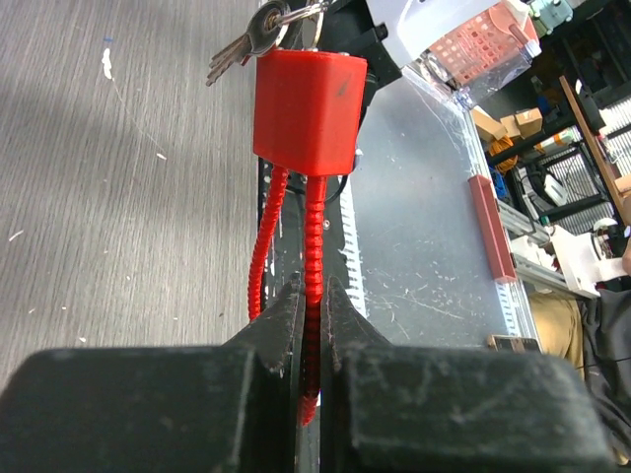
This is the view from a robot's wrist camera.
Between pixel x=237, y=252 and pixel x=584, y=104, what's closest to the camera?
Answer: pixel x=237, y=252
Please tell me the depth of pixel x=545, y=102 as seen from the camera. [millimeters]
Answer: 4726 mm
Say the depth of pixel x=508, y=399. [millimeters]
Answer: 32 mm
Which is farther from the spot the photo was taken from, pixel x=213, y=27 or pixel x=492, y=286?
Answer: pixel x=492, y=286
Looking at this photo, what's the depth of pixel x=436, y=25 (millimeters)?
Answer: 328 mm
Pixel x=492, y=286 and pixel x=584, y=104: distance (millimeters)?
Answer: 2593 mm
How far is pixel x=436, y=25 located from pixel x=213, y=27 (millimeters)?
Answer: 247 mm
